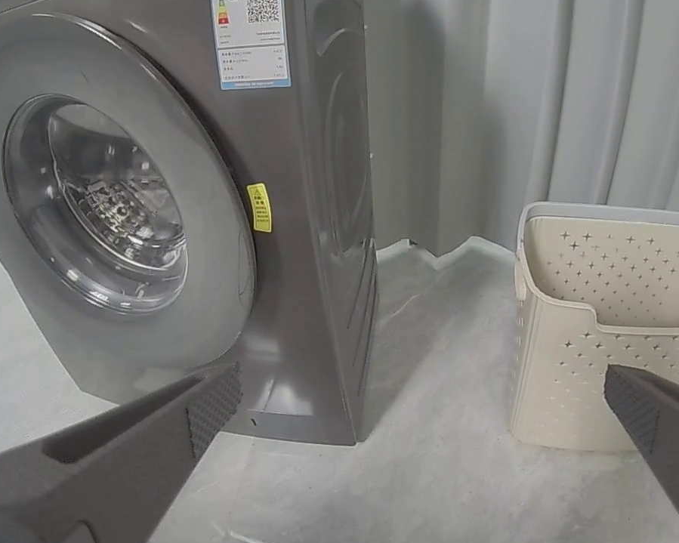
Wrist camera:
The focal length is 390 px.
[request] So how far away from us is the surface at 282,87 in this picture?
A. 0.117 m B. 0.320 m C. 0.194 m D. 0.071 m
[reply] B
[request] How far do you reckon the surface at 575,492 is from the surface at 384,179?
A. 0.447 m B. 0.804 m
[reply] B
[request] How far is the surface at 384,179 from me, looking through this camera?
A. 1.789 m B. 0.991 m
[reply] B
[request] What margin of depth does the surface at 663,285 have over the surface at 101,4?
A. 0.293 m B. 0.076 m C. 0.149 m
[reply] A
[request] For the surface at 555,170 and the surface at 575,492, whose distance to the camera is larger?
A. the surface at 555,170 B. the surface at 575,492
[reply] A
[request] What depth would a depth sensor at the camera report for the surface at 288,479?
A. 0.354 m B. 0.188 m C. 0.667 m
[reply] C
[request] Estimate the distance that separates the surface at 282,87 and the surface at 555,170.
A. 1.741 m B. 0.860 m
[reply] B
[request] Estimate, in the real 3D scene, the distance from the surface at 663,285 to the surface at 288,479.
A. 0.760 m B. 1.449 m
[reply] A
